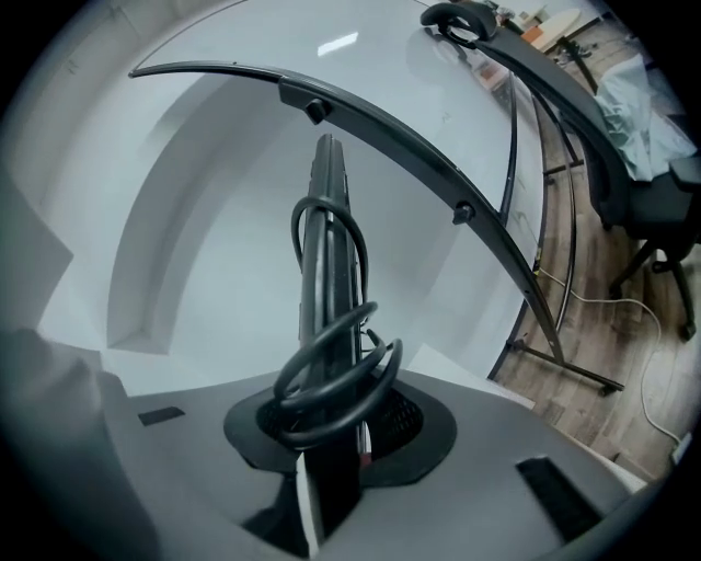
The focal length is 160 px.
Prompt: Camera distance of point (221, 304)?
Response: 0.393 m

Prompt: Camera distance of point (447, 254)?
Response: 0.486 m

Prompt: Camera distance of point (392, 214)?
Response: 0.447 m

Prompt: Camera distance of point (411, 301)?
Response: 0.488 m

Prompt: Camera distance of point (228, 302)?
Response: 0.397 m

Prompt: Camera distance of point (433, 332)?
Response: 0.510 m

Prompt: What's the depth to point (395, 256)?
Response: 0.463 m

